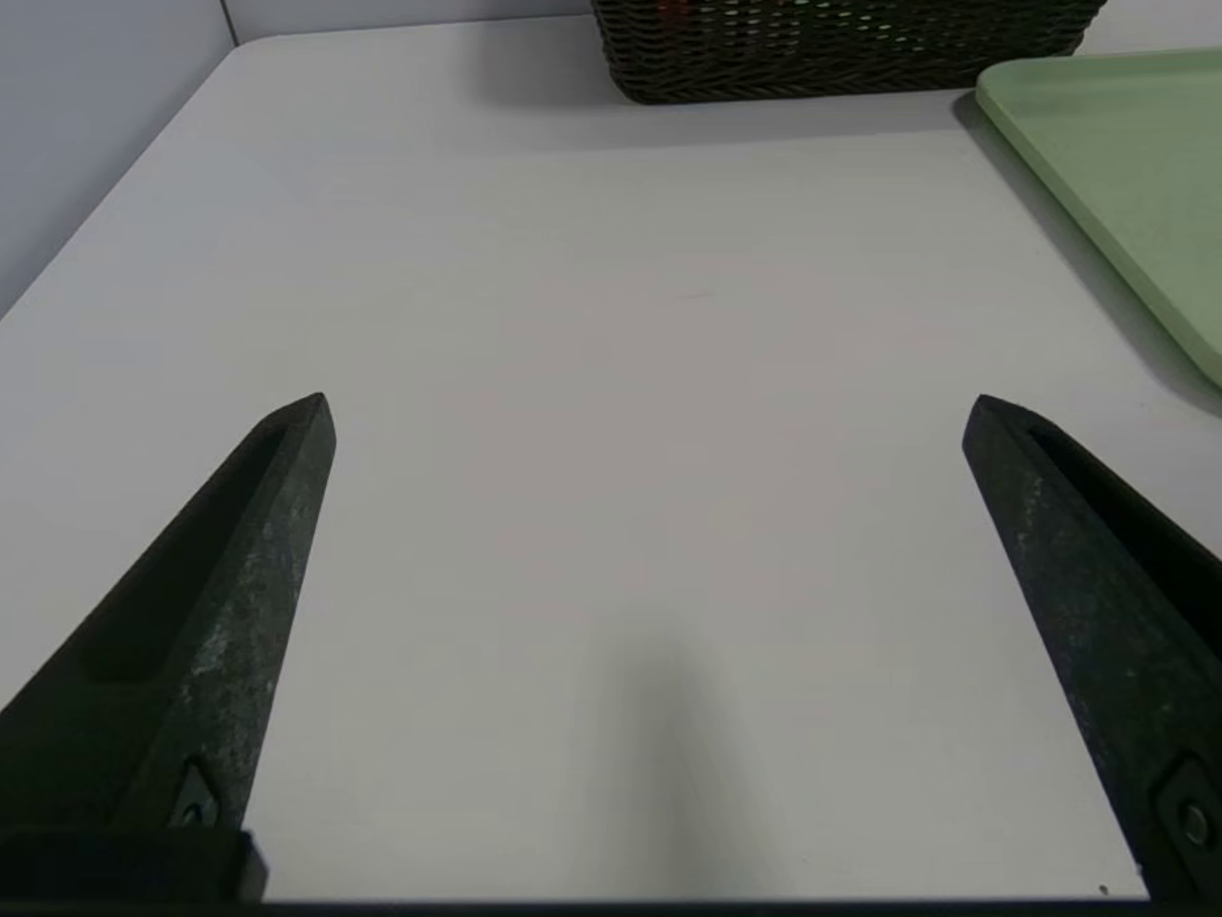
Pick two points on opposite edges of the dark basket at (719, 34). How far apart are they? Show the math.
Physical size ≈ 23.9 cm
Edge pixels: (602, 36), (1082, 36)
Size in the image = 1082 - 602 = 480 px
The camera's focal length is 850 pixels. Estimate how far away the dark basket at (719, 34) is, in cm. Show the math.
Distance = focal length · physical size / size in the image = 850 · 23.9 / 480 = 42.3 cm
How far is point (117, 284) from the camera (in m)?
0.357
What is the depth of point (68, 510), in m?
0.264
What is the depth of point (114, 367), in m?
0.315
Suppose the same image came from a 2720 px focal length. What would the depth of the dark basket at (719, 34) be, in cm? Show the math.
Distance = focal length · physical size / size in the image = 2720 · 23.9 / 480 = 135.4 cm
